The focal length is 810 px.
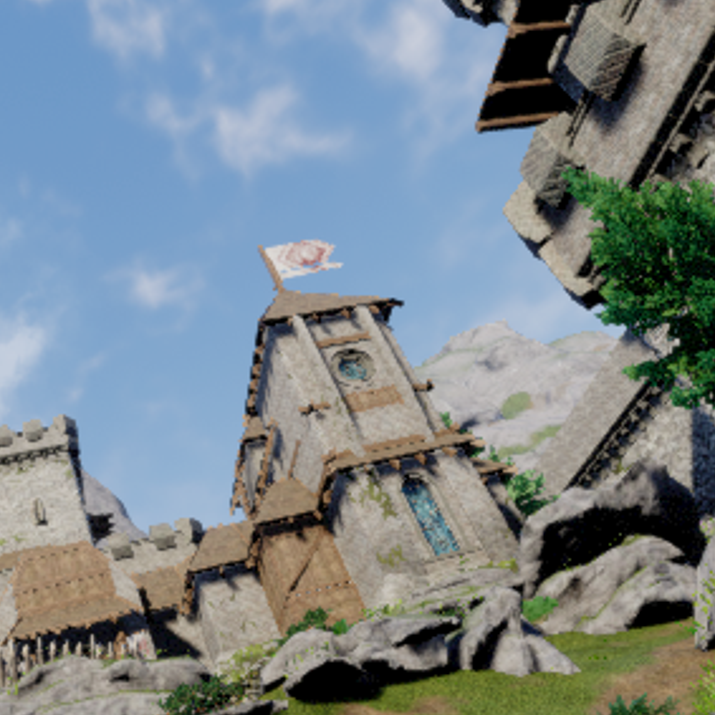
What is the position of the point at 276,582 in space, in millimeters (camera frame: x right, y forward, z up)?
(-3562, 34017, -9930)

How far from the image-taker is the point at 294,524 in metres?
35.5

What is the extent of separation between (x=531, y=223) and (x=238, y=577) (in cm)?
2027

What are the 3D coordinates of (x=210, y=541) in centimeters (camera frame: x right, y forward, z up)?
(-724, 3815, -916)

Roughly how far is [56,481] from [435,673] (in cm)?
4744

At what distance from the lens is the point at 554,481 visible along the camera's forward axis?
157ft

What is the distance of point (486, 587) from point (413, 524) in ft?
16.5

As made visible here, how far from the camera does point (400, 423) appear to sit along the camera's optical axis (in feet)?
121

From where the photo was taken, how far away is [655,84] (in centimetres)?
2151

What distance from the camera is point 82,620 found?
32.2m

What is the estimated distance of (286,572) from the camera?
3367 centimetres

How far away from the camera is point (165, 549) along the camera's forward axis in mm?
52373

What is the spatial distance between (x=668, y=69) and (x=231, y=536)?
86.6 feet

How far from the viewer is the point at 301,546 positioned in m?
34.7

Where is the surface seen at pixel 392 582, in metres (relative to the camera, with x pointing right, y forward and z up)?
(1.29, 30.53, -8.78)

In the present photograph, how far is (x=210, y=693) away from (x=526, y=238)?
15.7 m

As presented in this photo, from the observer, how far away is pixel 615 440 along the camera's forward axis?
43.7 metres
